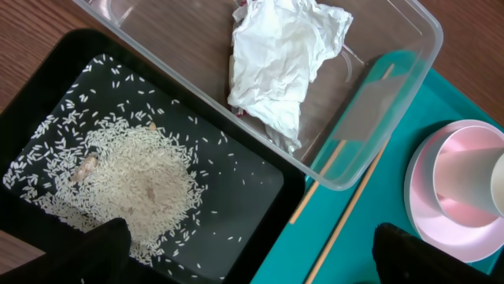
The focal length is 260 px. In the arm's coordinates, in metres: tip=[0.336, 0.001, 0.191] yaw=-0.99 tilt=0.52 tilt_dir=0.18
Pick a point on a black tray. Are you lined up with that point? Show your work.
Black tray: at (35, 227)
Going straight down, the gripper lands at: (215, 175)
Gap right in the image ~ -0.169 m
Gap up in the image ~ -0.047 m
Image right, in the arm's axes = (cos(yaw), sin(yaw)) = (cos(-0.99), sin(-0.99)) = (0.549, -0.836)
Image up, in the arm's axes = (-sin(yaw), cos(yaw)) = (0.836, 0.549)
Move = gap right * image right + gap up * image up = -0.169 * (0.549, -0.836) + (-0.047) * (0.836, 0.549) = (-0.132, 0.115) m
Target = tip + move = (0.336, 0.001) + (-0.132, 0.115) = (0.204, 0.116) m
Length of the move = sqrt((-0.132)**2 + 0.115**2) = 0.175 m
Lined up (within 0.02 m)? 0.175 >= 0.02, so no
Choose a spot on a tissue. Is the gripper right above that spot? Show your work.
Tissue: at (289, 34)
Going straight down, the gripper lands at: (215, 175)
Gap right in the image ~ 0.069 m
Gap up in the image ~ 0.145 m
Image right, in the arm's axes = (cos(yaw), sin(yaw)) = (cos(-0.99), sin(-0.99)) = (0.549, -0.836)
Image up, in the arm's axes = (-sin(yaw), cos(yaw)) = (0.836, 0.549)
Move = gap right * image right + gap up * image up = 0.069 * (0.549, -0.836) + 0.145 * (0.836, 0.549) = (0.159, 0.022) m
Target = tip + move = (0.336, 0.001) + (0.159, 0.022) = (0.495, 0.023) m
Length of the move = sqrt(0.159**2 + 0.022**2) = 0.161 m
Lined up (within 0.02 m)? 0.161 >= 0.02, so no
